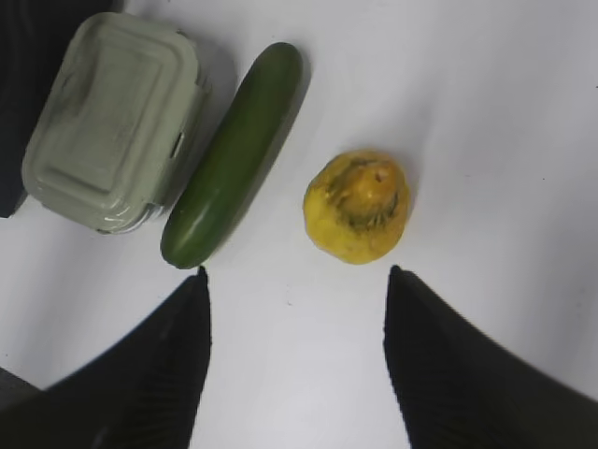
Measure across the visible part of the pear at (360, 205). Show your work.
Real size ≈ 6.6 cm
Opposite edges: (313, 179), (404, 229)
Size in pixels = √((404 − 313)² + (229 − 179)²) = 104 px
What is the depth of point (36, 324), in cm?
37.6
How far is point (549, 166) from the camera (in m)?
0.311
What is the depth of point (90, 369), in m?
0.077
